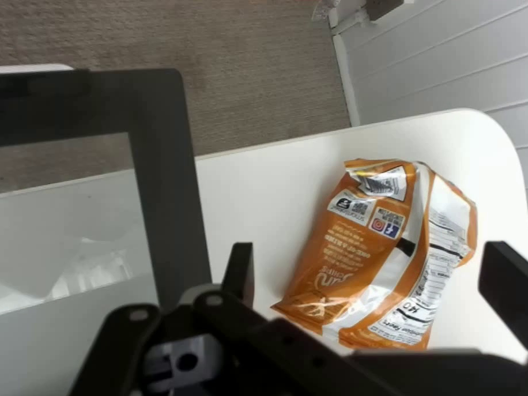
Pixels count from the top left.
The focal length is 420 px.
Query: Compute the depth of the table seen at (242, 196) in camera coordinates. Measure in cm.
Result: The camera is 27.0 cm from the table seen at (242, 196).
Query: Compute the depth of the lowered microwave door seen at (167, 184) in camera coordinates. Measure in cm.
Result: The camera is 19.2 cm from the lowered microwave door seen at (167, 184).
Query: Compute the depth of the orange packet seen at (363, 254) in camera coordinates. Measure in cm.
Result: The camera is 28.2 cm from the orange packet seen at (363, 254).
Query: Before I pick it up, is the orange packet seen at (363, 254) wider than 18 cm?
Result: Nope
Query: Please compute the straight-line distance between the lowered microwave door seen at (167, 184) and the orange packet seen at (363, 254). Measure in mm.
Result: ~144 mm
